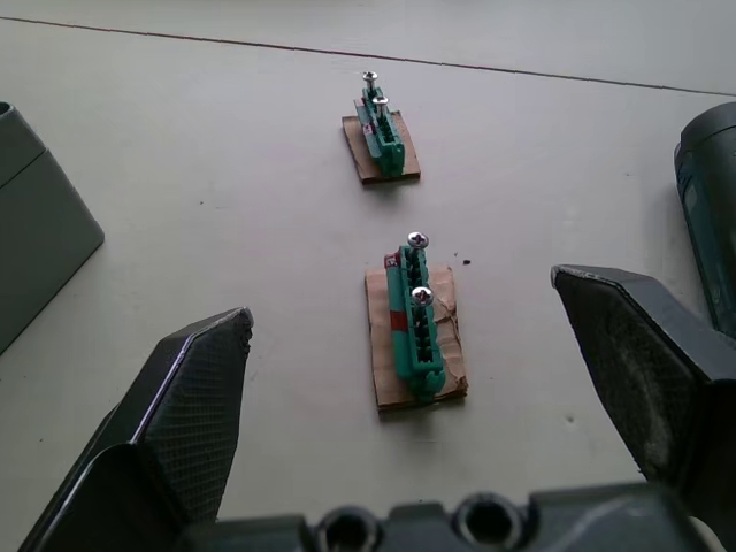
Question: Estimate the camera's range to the green terminal block at 412,322. Report lengths in cm.
Answer: 14.1 cm or so.

Question: Say which is more distant from the camera: point 224,54 or point 360,308.
Answer: Farther: point 224,54

Question: Compute the depth of point 608,254 in camera coordinates. Report lengths in cm.
Answer: Somewhere near 17.0 cm.

Question: Can you measure the green terminal block at 412,322 to point 114,328? Report lengths in cm.
Answer: Roughly 10.6 cm in a straight line.

Question: depth of point 607,215
Report lengths in cm.
Answer: 18.3 cm from the camera.

Question: Say whether point 114,328 is located less than 7.5 cm from the camera that shot this.
Answer: No

Question: is point 654,328 closer than 4 cm to the camera
Answer: No

